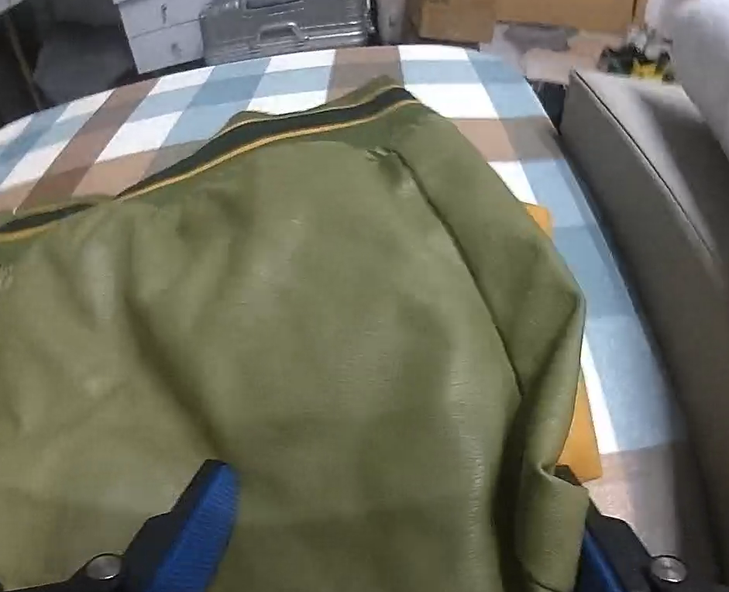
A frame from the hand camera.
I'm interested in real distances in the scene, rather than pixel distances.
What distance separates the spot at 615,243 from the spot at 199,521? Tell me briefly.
My estimate is 22.2 centimeters.
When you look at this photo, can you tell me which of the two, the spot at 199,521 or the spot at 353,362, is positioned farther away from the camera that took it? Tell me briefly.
It's the spot at 353,362.
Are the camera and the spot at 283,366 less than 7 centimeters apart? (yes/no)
no
